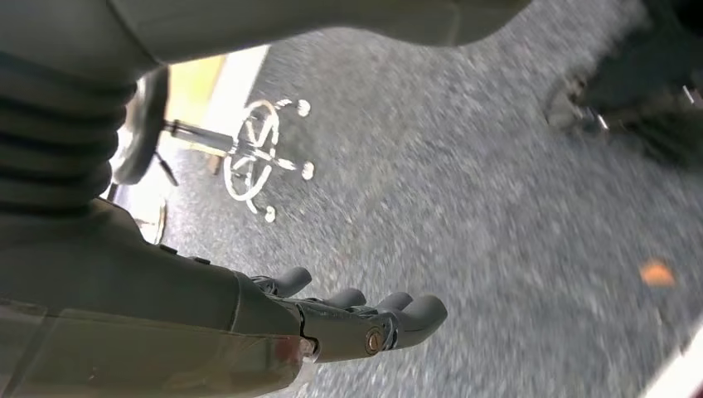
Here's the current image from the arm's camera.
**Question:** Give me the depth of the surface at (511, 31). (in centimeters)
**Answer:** 53.5 centimeters

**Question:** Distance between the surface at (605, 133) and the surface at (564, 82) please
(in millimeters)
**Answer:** 90 millimeters

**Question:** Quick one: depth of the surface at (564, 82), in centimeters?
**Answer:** 46.9 centimeters

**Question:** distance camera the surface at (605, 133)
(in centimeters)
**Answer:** 42.8 centimeters

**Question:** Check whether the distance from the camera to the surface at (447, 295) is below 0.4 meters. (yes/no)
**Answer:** no

